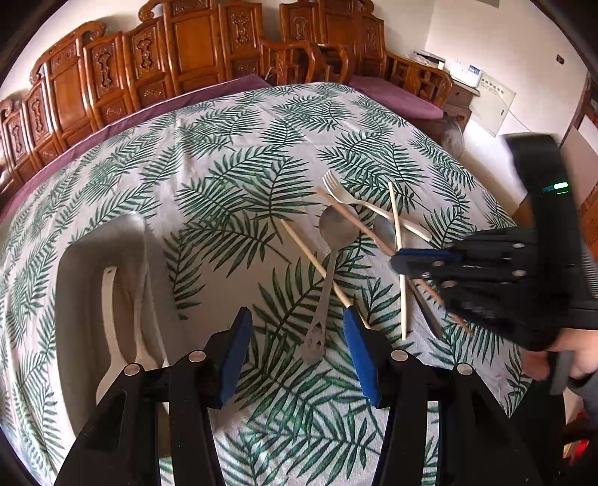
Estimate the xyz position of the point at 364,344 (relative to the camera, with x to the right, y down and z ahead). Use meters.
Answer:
(0.029, 0.039, 0.092)

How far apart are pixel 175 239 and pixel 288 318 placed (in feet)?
0.493

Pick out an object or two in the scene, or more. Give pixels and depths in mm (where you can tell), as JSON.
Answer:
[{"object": "palm-leaf cloth", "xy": [239, 157], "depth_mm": 311}, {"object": "grey tray", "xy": [75, 284]}]

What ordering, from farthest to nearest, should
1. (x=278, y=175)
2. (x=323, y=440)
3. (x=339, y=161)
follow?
1. (x=339, y=161)
2. (x=278, y=175)
3. (x=323, y=440)

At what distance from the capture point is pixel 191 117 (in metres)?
0.397

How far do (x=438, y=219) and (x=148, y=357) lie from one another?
36.7 centimetres

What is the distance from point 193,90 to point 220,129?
844mm

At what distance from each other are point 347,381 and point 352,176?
0.832 ft

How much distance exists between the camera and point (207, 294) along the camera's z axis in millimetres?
198

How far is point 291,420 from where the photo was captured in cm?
14.5

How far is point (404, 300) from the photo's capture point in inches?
7.87

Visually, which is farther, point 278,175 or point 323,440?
point 278,175

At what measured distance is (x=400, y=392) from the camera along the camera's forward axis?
0.061 meters

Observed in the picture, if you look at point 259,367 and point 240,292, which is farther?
point 240,292

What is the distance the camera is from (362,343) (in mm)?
94

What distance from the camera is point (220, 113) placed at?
0.404 meters

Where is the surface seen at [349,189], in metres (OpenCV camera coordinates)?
(0.066, -0.084, 0.284)

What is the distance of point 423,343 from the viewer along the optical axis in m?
0.182
